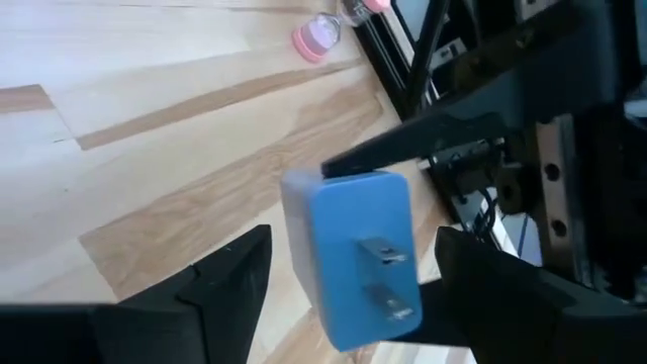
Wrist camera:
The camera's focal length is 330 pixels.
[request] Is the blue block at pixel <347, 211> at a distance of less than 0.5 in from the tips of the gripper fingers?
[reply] nope
